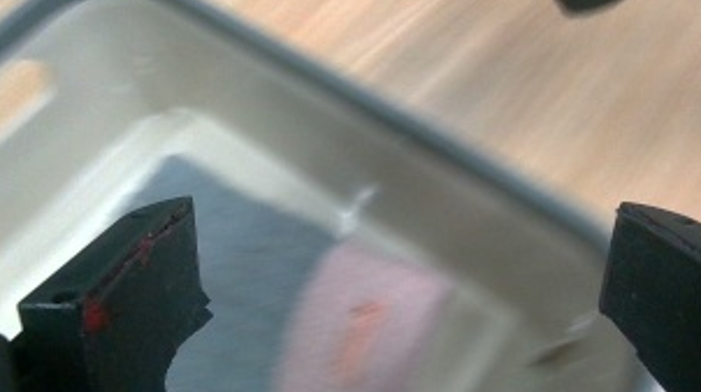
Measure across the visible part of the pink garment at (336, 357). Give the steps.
Actual size ≈ 5.6 cm
Edges: (288, 343), (413, 379)
Apparent size = √((413 - 288)² + (379 - 343)²) = 130 px
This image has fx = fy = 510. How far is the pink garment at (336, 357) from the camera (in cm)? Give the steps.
Depth = focal length · actual size / apparent size = 510 · 5.6 / 130 = 22.0 cm
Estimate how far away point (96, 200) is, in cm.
26.4
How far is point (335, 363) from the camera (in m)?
0.22
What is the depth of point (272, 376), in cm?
21.6
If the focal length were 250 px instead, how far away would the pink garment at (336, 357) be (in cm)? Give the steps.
Depth = focal length · actual size / apparent size = 250 · 5.6 / 130 = 10.8 cm
